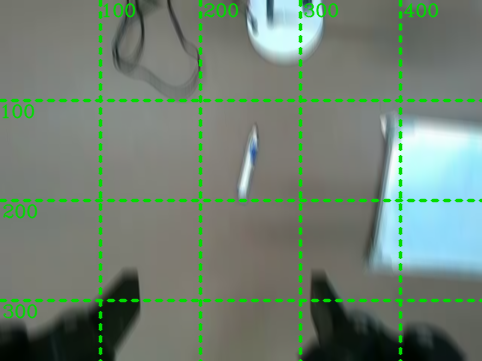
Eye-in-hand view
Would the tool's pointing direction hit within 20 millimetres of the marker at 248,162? no
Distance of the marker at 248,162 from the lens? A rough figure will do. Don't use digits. five hundred fifty-five millimetres
